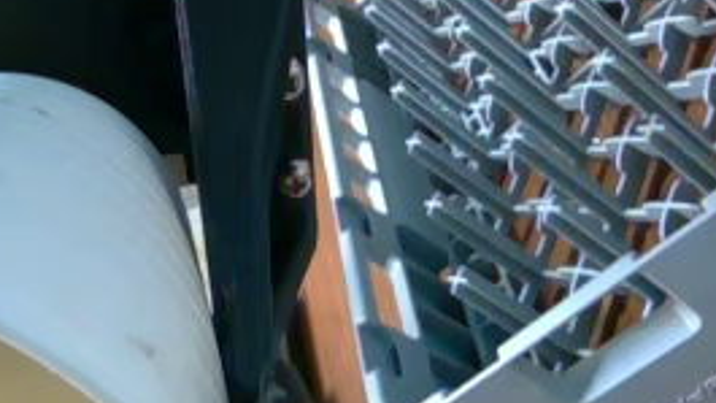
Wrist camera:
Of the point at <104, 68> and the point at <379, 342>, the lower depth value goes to the point at <104, 68>.
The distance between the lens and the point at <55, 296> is 7.3cm.
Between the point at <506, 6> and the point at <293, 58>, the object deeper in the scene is the point at <506, 6>.
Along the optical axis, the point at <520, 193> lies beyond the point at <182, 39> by 40.6cm.
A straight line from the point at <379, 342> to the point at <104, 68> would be 30.9cm long.
